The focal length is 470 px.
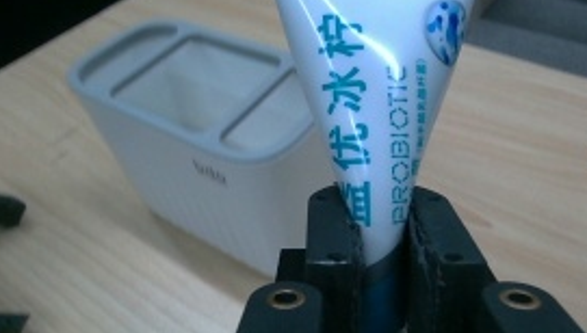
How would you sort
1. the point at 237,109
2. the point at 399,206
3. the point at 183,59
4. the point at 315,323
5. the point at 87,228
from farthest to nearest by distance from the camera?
the point at 87,228, the point at 183,59, the point at 237,109, the point at 399,206, the point at 315,323

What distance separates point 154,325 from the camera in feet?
0.94

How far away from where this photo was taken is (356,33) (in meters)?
0.08

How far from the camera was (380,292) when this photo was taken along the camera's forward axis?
0.292 feet

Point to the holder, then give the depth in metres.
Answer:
[200,139], 0.221 metres

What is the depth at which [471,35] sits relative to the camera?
147.2 centimetres

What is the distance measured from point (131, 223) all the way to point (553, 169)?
30.4 centimetres

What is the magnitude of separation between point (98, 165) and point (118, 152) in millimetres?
102

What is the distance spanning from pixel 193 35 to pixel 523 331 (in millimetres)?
266

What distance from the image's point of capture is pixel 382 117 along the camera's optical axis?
7.9 cm

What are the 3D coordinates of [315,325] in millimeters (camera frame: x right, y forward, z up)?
(3, 63, -22)

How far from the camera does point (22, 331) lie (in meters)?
0.30

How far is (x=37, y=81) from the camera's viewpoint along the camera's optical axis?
0.48 meters

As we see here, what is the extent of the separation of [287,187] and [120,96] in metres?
0.11

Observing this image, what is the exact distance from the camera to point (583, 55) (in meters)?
1.34

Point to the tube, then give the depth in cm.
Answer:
(377, 74), 7.7 cm

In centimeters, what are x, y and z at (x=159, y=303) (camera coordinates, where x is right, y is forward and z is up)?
(-8.3, 29.7, -8.6)

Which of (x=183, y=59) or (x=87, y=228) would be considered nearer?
(x=183, y=59)

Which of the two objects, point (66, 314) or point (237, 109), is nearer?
point (237, 109)
